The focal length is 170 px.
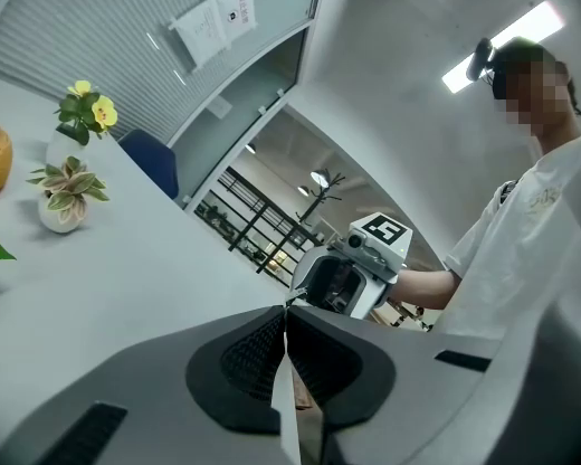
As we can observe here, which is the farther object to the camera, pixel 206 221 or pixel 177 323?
pixel 206 221

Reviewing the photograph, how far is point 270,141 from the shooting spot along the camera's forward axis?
3.118 meters

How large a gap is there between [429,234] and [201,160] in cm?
350.3

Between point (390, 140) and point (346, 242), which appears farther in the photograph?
point (390, 140)

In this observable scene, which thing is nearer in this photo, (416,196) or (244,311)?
(244,311)

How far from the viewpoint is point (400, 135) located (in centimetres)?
199.8

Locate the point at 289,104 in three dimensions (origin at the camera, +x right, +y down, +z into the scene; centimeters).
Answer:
(0.5, -171.3, 191.6)

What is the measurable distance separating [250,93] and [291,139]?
1457 millimetres

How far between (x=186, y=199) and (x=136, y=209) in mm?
1812

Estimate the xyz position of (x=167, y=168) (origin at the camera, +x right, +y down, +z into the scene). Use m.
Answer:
(-0.651, -0.334, 0.730)

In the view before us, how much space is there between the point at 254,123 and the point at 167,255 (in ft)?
6.711

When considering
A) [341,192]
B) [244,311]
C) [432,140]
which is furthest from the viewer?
[341,192]

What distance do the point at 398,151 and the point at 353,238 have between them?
103.60 inches

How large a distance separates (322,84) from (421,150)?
176.3 cm

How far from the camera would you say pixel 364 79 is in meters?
1.779

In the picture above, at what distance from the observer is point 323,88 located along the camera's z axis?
1907 mm

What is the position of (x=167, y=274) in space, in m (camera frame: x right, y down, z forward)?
(-0.194, 0.069, 0.227)

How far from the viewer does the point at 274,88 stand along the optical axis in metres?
1.699

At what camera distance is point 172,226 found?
13.68 inches

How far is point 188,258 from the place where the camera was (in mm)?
305

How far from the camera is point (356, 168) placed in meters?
2.226

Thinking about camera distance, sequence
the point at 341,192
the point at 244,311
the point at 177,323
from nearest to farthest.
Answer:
the point at 177,323
the point at 244,311
the point at 341,192

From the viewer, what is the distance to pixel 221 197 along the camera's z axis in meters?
2.422
